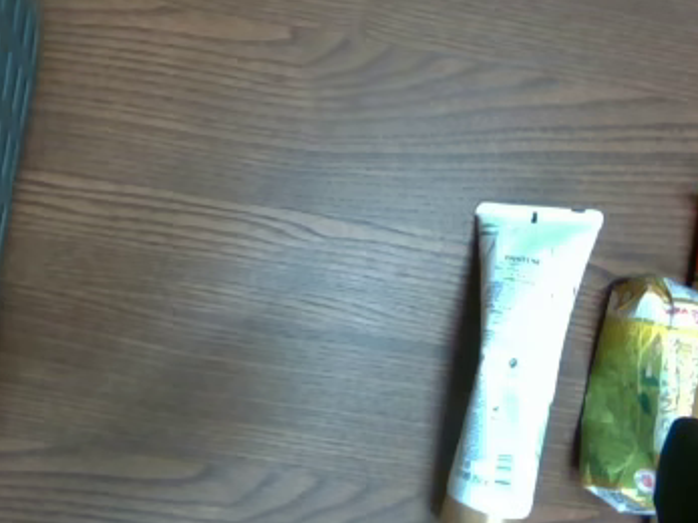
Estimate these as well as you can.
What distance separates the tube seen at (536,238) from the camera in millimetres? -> 397 mm
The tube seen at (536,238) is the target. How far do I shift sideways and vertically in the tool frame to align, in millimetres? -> Right 140 mm, down 111 mm
